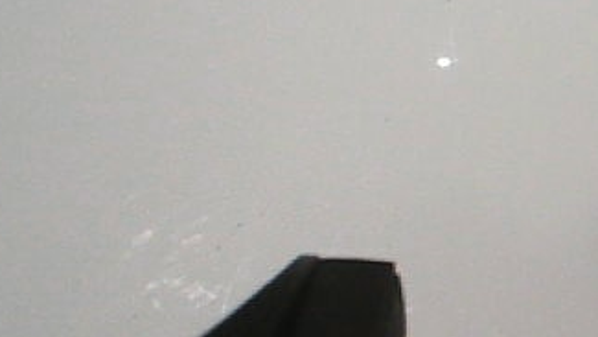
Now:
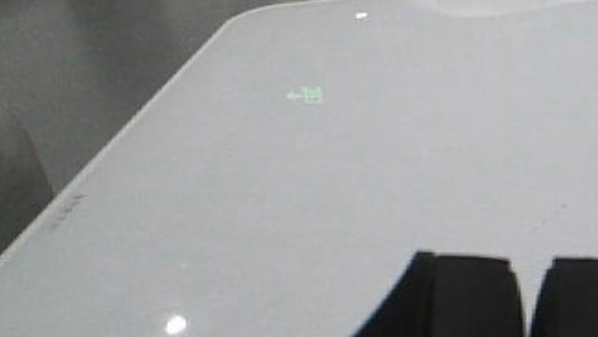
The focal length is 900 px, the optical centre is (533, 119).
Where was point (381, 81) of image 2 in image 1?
[37, 15]
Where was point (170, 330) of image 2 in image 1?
out of view
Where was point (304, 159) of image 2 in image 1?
out of view
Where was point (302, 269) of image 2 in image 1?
out of view
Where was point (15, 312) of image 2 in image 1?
out of view
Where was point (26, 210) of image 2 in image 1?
out of view
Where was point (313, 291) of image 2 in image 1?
out of view
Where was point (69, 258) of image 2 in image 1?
out of view
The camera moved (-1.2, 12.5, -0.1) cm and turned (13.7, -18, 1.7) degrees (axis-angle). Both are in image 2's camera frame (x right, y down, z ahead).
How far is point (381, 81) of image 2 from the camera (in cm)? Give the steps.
Same point in image 1: (37, 15)
Lens distortion: small
With the camera's turn undone = (37, 15) rotated by (-13.7, 18, -1.7) degrees = (361, 242)
Parallax in y = 242 - 81 = 161 px
Pixels from centre = 242 - 119 = 123 px
Depth = (focal length × move down - pixels from centre × move ahead) / parallax = (900 × 12.5 - 123 × (-0.1)) / 161 = (11250 - (-12.3)) / 161 = 11262.3 / 161 = 70.0 cm
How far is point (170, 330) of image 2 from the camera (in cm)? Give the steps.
Same point in image 1: out of view, so can't triangulate
Depth by eye ≈ 44.1 cm
